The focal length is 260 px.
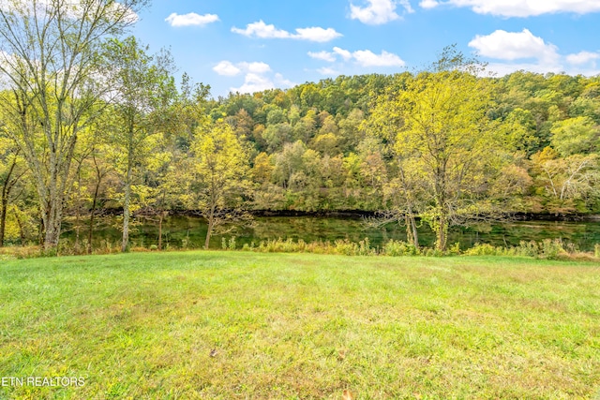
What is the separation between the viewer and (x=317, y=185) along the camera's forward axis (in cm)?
4891

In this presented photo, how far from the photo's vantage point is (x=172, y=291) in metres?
5.20

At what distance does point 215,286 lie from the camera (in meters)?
5.68

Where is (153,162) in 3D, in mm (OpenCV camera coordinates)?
(-8247, -2108, 14820)

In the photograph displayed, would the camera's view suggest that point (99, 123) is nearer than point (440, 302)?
No

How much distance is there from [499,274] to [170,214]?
43.2 metres

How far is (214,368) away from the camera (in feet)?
9.28

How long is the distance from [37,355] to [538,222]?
4496 centimetres

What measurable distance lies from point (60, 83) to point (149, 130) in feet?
17.1

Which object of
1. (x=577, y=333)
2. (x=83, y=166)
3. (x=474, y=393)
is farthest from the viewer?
(x=83, y=166)

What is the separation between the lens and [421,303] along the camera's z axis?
4914 millimetres

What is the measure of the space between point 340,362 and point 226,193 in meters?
17.7

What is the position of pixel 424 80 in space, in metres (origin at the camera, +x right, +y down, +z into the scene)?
(6.79, -6.56, 14.42)

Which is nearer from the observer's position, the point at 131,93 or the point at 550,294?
the point at 550,294

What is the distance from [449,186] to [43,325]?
54.2ft

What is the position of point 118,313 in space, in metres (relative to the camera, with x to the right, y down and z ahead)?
(-2.81, 1.76, 4.08)

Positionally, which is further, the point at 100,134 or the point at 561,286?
the point at 100,134

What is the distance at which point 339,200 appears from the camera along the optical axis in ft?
157

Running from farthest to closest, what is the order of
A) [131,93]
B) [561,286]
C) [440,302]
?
[131,93] > [561,286] > [440,302]

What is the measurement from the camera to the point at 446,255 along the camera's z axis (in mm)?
13945

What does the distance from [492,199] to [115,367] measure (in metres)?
18.1

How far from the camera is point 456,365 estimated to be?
300 centimetres

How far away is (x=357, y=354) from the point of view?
316 cm
